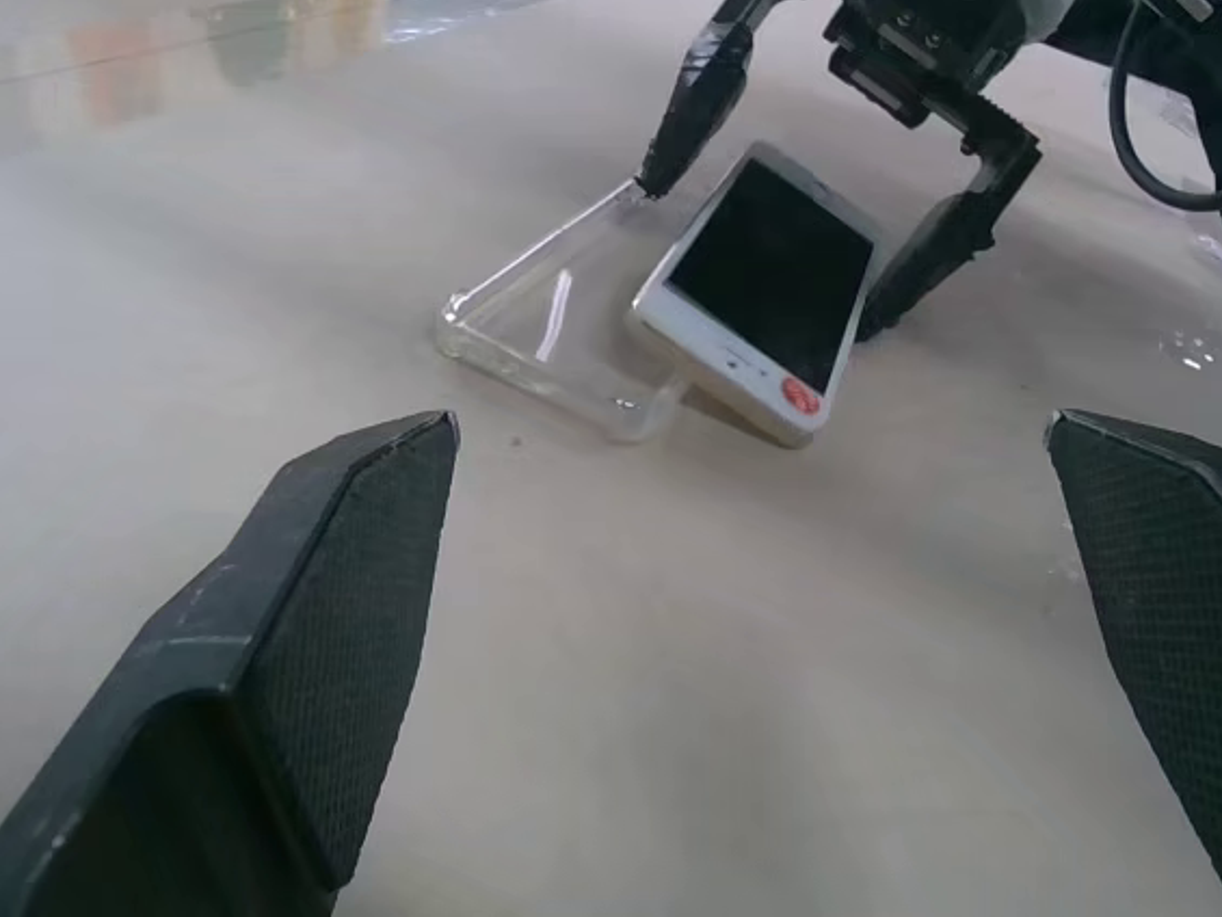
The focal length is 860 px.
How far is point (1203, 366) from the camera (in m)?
0.284
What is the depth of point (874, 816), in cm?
13.0
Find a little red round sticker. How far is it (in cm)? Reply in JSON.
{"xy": [792, 388], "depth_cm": 20.5}
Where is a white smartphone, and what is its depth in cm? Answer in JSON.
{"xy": [753, 301], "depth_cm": 22.1}
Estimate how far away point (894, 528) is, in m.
0.183
